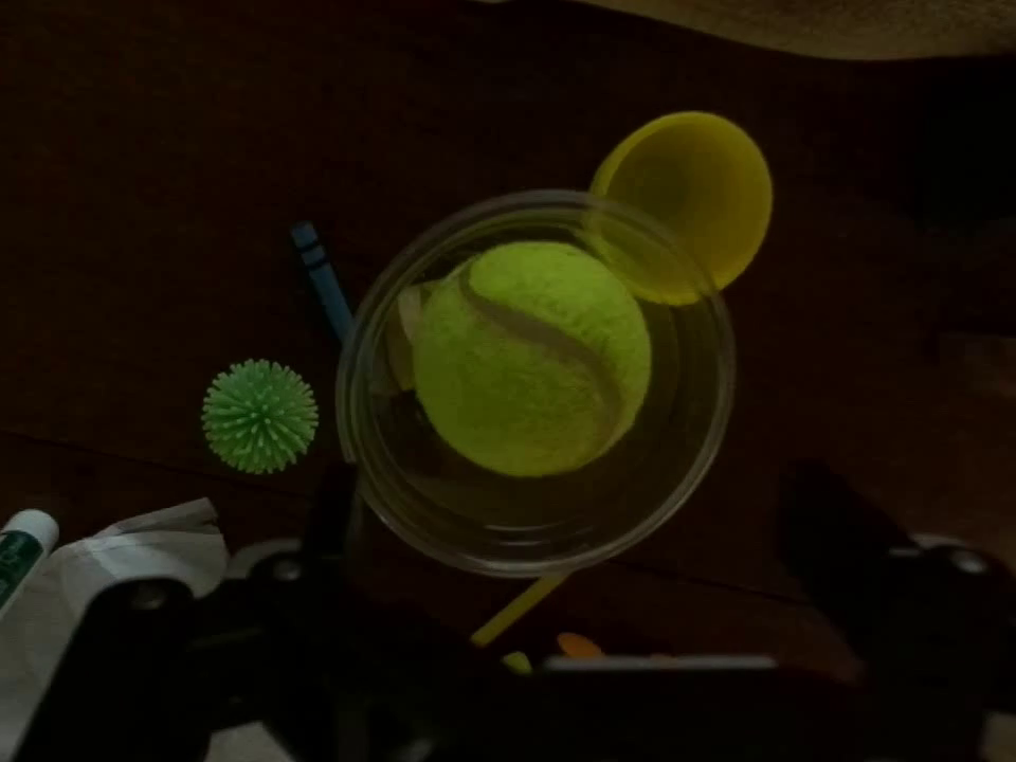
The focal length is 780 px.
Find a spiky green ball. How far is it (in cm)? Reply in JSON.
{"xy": [260, 416], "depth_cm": 26.6}
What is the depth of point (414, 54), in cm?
25.8
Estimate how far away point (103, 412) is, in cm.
28.3
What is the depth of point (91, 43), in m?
0.245
